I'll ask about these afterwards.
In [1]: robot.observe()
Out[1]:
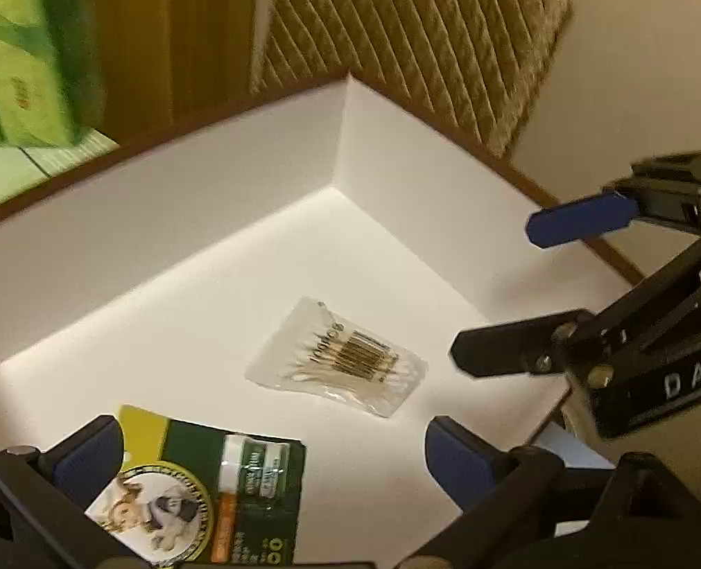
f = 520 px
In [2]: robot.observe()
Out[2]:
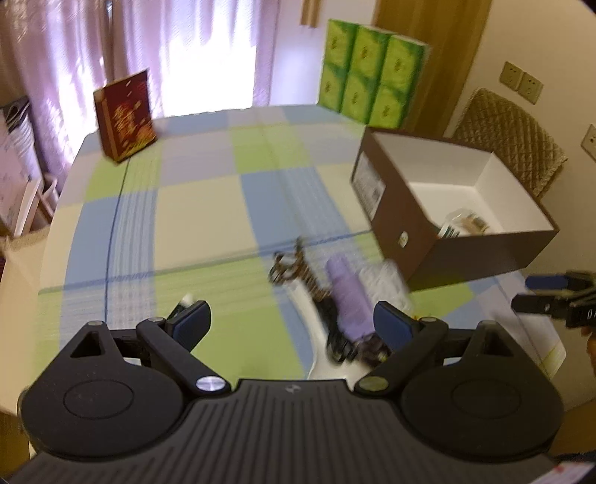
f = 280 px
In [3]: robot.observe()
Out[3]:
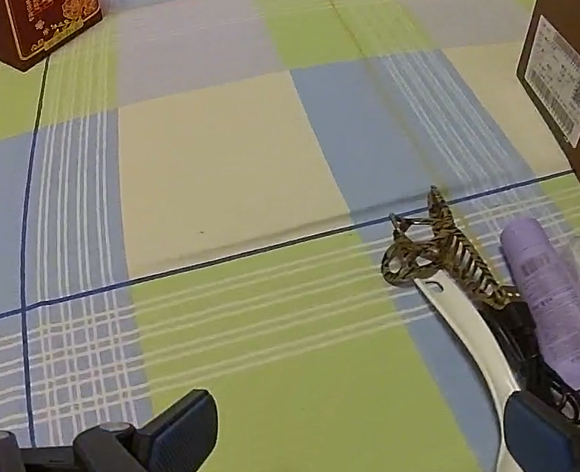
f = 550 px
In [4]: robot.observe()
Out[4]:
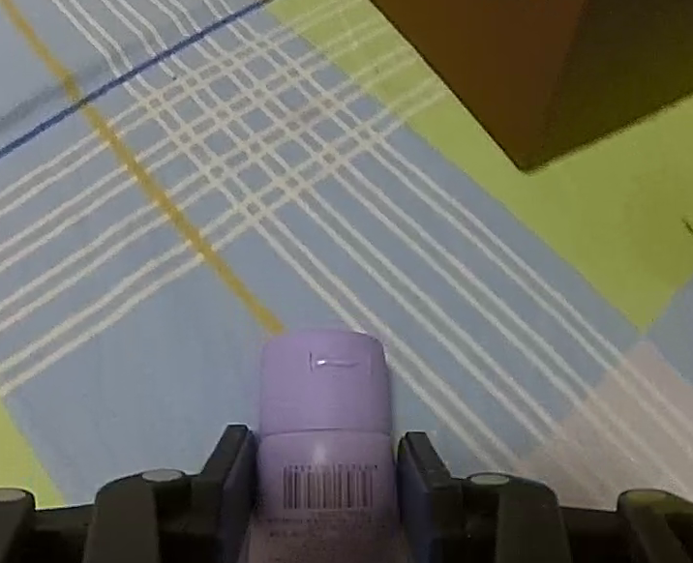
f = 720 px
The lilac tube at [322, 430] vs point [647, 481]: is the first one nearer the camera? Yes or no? Yes
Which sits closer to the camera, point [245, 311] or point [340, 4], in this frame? Point [245, 311]
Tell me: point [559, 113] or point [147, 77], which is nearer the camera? Point [559, 113]
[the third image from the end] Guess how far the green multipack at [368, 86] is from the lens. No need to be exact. About 60 centimetres
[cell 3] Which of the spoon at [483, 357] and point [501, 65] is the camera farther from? Point [501, 65]
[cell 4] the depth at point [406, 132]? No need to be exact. About 22 centimetres
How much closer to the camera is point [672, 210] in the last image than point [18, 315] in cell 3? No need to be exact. 10 centimetres
